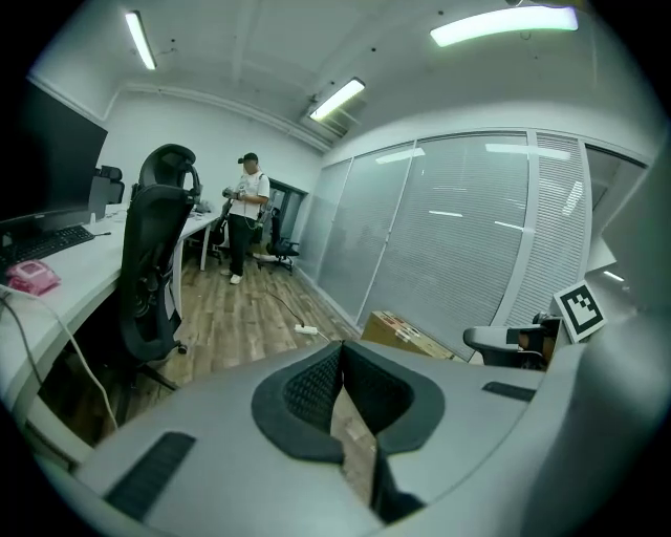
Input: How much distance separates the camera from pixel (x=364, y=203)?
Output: 201.9 cm
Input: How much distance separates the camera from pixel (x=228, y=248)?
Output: 282.0 cm
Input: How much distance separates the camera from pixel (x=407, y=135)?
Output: 153.6 cm
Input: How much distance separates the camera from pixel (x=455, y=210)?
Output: 112.1 cm
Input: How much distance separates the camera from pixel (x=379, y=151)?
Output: 191.3 cm
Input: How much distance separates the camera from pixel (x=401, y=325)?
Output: 124.1 cm
